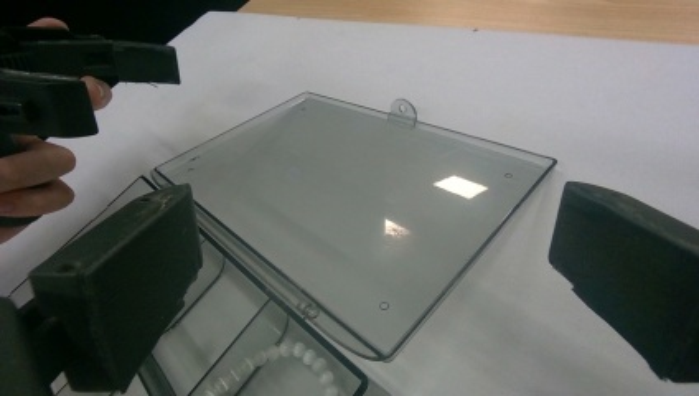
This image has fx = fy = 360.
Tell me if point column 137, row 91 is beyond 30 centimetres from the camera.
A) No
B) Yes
B) Yes

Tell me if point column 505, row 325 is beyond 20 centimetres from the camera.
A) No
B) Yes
A) No

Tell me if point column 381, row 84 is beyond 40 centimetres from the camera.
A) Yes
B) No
B) No

